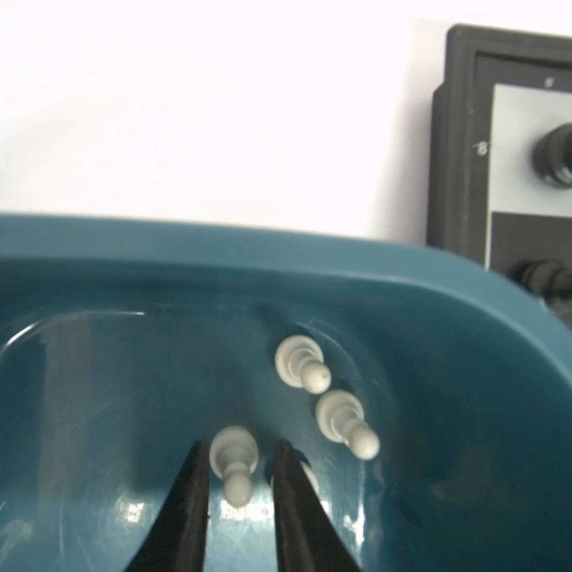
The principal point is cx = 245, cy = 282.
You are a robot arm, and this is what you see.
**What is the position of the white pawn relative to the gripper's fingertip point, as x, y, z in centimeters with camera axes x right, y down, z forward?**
(-0.2, 0.2, 0.6)

